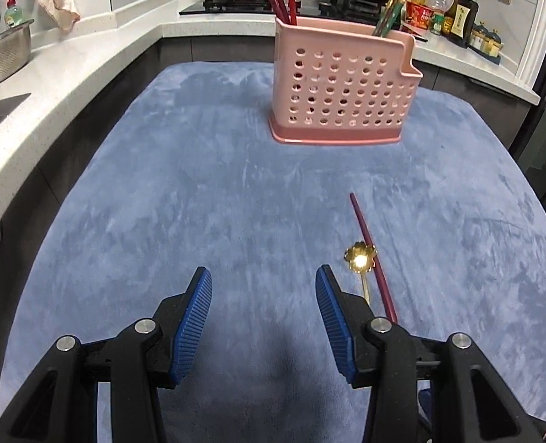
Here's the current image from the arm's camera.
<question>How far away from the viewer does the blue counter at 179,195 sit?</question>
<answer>Roughly 27.6 centimetres from the viewpoint.</answer>
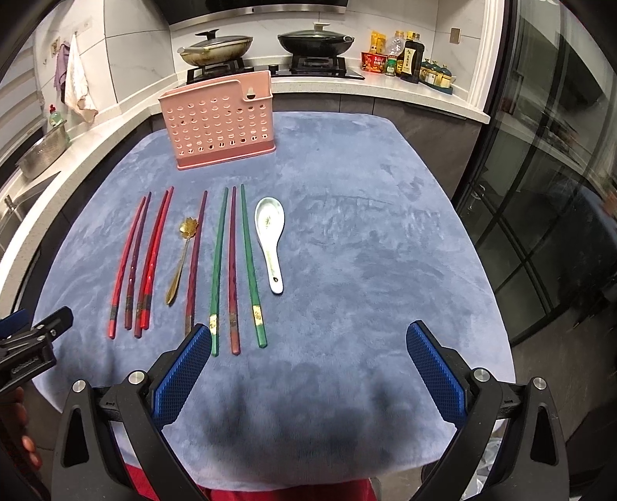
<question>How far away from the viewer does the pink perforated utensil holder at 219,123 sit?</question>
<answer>Roughly 33.5 centimetres from the viewpoint.</answer>
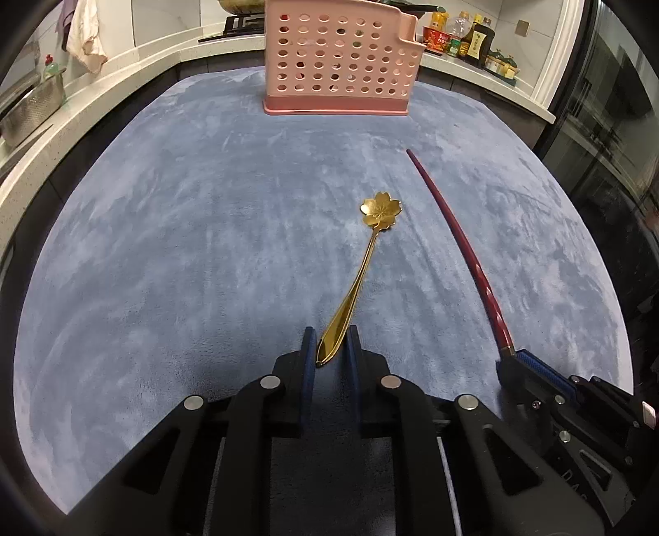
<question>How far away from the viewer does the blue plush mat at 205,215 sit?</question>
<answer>Roughly 16.0 centimetres from the viewpoint.</answer>
